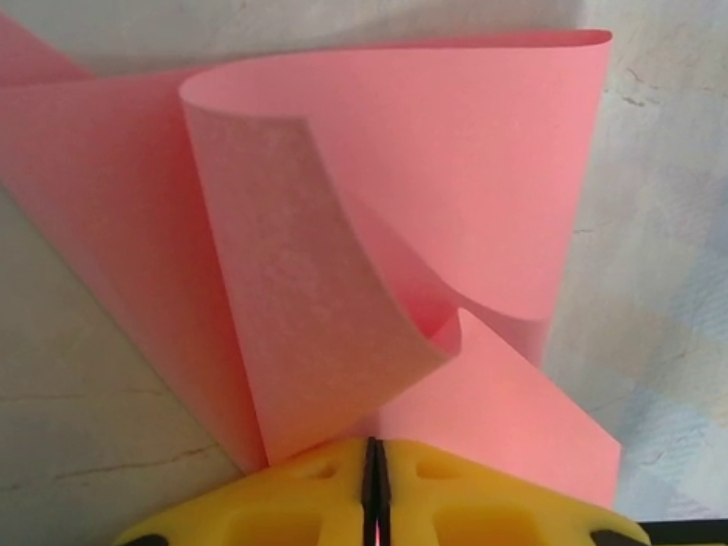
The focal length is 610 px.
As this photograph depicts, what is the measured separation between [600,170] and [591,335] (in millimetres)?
46

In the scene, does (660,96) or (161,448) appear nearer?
(161,448)

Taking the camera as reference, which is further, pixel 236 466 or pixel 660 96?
pixel 660 96

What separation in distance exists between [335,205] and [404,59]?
0.020 meters

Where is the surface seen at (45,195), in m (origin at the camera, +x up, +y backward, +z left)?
(0.007, -0.052, 0.027)

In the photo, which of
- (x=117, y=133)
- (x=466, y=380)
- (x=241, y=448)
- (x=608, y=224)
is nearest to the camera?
(x=117, y=133)

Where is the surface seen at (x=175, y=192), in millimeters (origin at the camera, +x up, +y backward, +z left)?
(8, -60, 19)

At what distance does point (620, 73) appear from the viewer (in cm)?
11.0

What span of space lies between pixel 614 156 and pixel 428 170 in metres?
0.058

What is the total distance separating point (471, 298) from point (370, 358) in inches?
0.89

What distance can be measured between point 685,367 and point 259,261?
20.3cm

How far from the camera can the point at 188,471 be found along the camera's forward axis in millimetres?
75

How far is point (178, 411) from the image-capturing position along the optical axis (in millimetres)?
70

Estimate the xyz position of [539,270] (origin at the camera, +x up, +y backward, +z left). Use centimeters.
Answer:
(0.0, -11.2, -3.2)

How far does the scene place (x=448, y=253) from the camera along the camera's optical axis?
0.302 feet

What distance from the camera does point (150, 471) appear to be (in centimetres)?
7.0

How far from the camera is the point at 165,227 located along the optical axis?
0.061m

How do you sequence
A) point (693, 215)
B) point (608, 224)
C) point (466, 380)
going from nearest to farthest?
1. point (466, 380)
2. point (608, 224)
3. point (693, 215)

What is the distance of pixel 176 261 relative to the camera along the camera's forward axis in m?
0.063

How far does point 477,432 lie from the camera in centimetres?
11.1

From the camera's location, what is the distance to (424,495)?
72 millimetres

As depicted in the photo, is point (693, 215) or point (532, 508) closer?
point (532, 508)

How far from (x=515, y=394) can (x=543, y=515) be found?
49 millimetres
